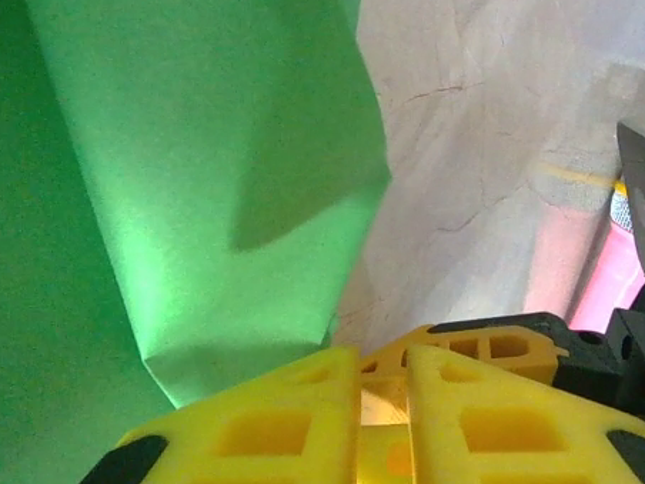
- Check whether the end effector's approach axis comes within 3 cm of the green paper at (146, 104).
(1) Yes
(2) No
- 2
